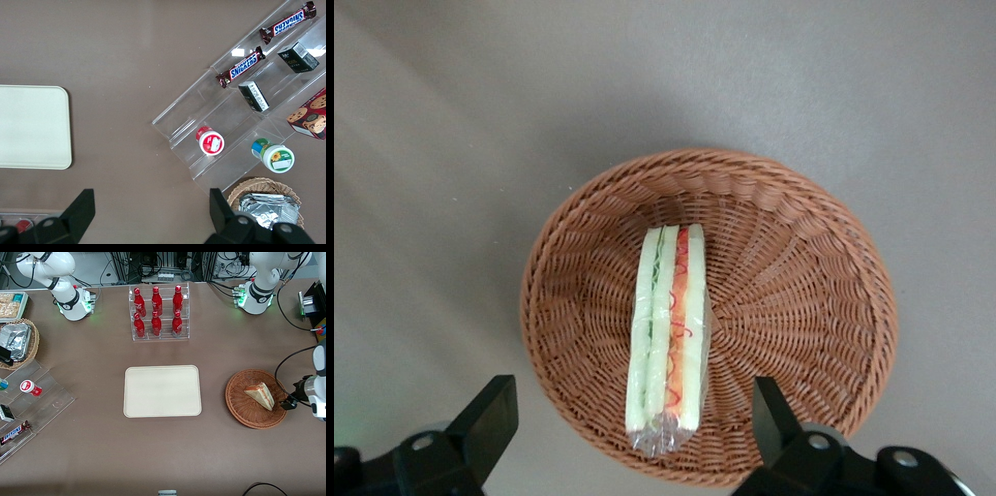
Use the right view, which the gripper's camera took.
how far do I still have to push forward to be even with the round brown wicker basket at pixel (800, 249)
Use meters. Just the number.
0.17

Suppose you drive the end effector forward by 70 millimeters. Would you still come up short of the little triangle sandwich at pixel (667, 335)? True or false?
True.

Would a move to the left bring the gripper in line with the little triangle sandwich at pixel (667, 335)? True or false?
False.

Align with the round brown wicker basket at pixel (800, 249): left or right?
right

